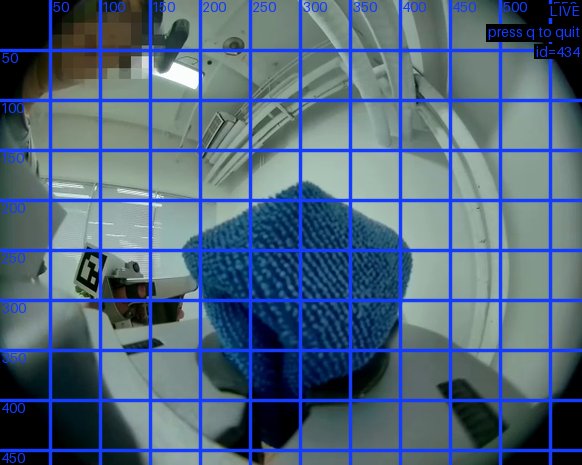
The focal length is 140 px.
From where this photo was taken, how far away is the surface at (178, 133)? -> 5.6 ft
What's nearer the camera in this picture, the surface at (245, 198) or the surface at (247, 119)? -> the surface at (247, 119)
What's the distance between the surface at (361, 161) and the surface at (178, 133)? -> 9.6 ft
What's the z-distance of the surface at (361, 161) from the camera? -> 3.5 ft
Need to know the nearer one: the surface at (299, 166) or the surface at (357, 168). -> the surface at (357, 168)
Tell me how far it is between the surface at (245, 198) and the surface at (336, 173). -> 5.1 ft
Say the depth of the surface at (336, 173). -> 4.0 ft
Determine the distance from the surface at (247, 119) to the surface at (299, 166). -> 3.0 ft
